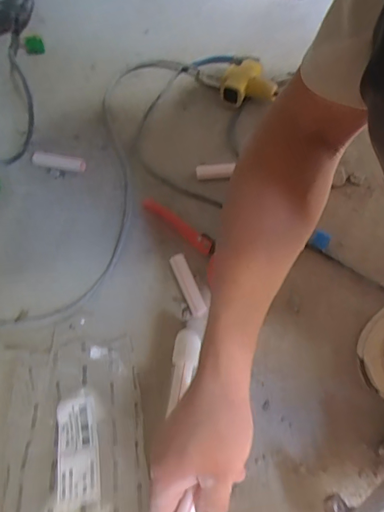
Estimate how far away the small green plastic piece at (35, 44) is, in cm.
78.2
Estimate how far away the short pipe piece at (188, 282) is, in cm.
53.3
